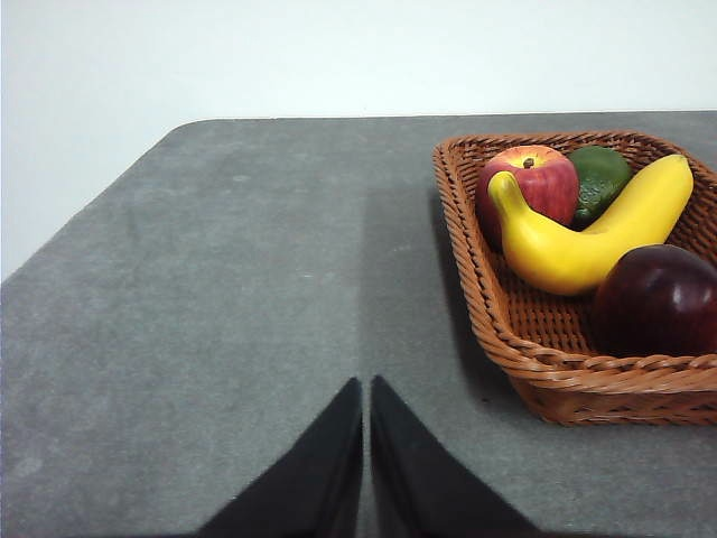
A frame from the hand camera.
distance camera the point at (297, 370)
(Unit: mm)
approx. 291 millimetres
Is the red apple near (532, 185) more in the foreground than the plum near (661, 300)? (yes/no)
no
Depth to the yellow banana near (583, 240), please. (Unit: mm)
approx. 301 millimetres
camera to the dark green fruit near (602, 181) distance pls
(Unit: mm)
approx. 373 millimetres
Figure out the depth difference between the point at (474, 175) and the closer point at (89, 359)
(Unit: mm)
approx. 120 millimetres
